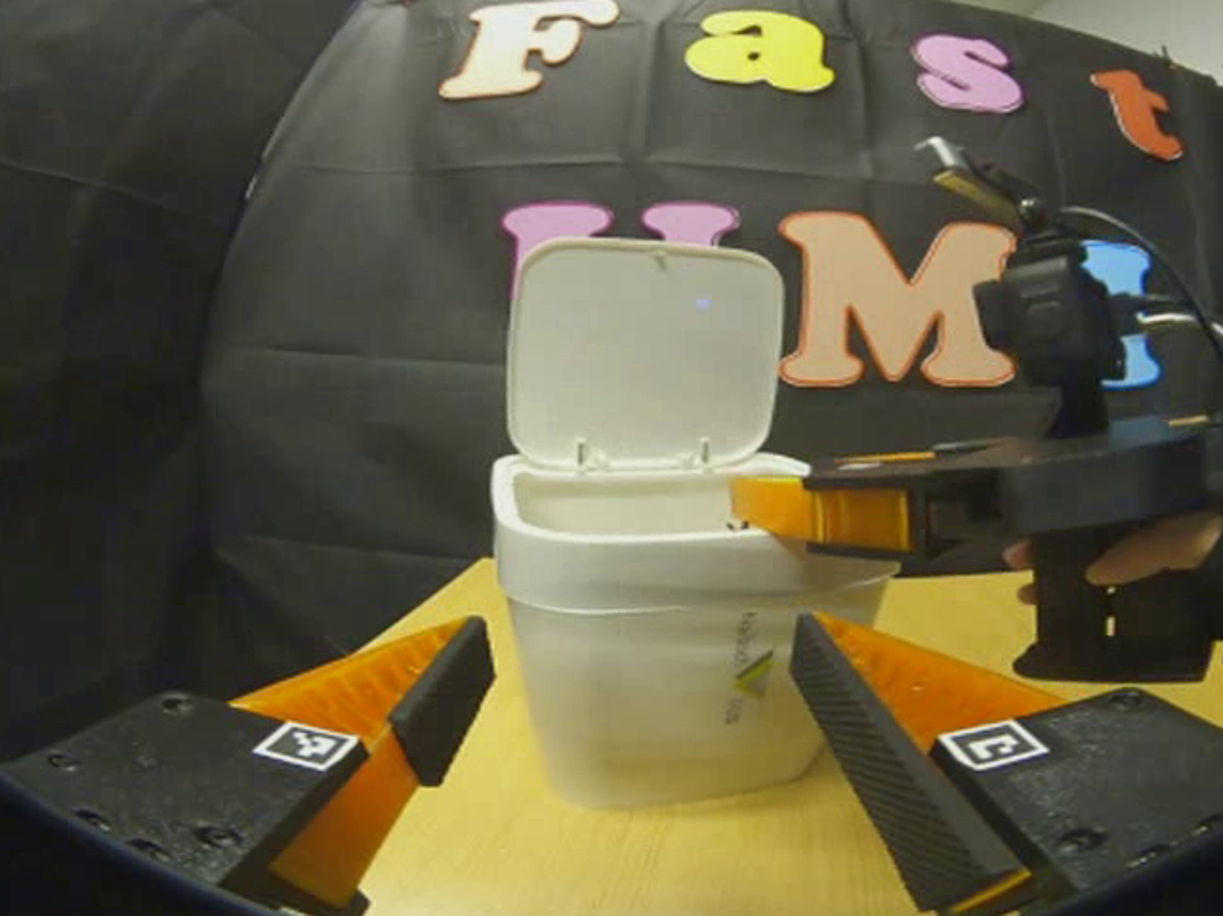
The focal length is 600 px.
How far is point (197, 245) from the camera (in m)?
0.68
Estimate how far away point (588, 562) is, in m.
0.23
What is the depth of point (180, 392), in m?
0.71
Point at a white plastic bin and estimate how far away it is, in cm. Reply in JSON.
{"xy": [655, 598], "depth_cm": 23.6}
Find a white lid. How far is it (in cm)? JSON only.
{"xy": [645, 325], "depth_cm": 41.9}
